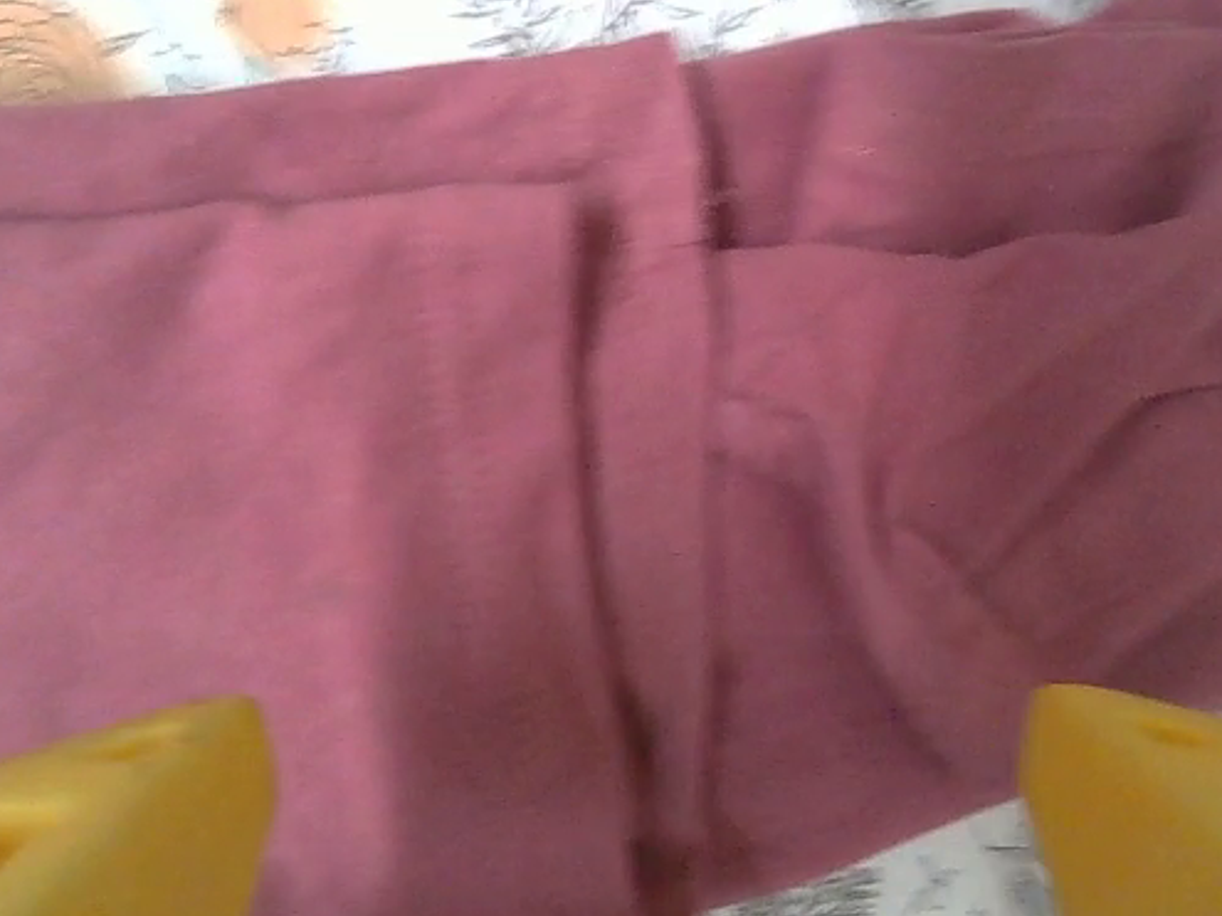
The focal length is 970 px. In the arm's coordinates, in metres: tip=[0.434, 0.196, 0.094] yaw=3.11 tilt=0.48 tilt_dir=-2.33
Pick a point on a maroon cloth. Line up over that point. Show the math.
Maroon cloth: at (643, 445)
Spot straight below the gripper: (508, 564)
Offset right in the picture ≈ 0.023 m
Offset up in the picture ≈ 0.018 m
Picture right, in the arm's axes = (cos(yaw), sin(yaw)) = (cos(3.11), sin(3.11)) = (-1.000, 0.032)
Picture up, in the arm's axes = (-sin(yaw), cos(yaw)) = (-0.032, -1.000)
Move = offset right × picture right + offset up × picture up = 0.023 × (-1.000, 0.032) + 0.018 × (-0.032, -1.000) = (-0.024, -0.017) m
Target = tip + move = (0.434, 0.196) + (-0.024, -0.017) = (0.410, 0.179) m
Length of the move = √((-0.024)² + (-0.017)²) = 0.029 m
Lined up before moving (within 0.02 m)? 0.029 ≥ 0.02, so no
